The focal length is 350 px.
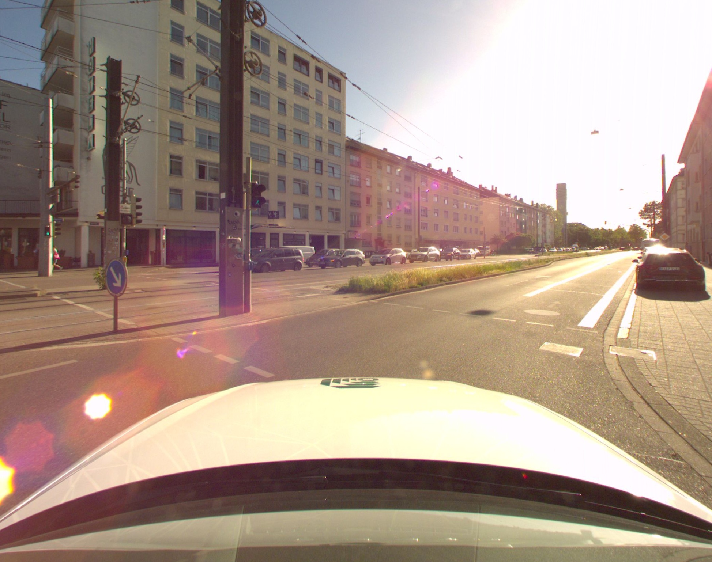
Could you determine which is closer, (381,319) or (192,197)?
(381,319)

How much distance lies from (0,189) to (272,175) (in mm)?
23248

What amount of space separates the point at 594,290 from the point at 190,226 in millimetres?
29440

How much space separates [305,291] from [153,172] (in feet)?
77.2

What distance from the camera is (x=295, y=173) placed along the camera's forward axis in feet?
128

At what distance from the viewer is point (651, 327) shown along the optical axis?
275 inches

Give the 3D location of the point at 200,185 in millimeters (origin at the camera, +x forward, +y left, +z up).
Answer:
(30481, 13850, 8397)

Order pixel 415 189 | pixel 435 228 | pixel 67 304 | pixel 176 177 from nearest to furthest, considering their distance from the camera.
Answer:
pixel 67 304 → pixel 176 177 → pixel 415 189 → pixel 435 228

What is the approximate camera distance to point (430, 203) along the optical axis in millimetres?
65197

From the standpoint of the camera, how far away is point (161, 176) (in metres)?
27.9

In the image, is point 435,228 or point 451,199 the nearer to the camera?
point 435,228

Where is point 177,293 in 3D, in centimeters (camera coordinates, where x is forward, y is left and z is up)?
(1084, 551, -38)

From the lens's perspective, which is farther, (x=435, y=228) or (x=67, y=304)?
(x=435, y=228)

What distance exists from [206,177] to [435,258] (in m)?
24.6

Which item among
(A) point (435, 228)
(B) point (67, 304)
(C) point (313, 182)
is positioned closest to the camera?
(B) point (67, 304)

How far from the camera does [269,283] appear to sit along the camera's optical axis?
14567 millimetres

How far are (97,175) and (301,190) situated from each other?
1997 cm

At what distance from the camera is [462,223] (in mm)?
76652

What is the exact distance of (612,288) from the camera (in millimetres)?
13727

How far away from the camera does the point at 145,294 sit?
10.9 metres

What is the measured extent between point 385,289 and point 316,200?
32724mm

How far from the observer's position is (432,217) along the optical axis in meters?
65.8

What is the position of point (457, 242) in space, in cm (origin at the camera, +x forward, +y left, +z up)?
(7486, -2126, 821)
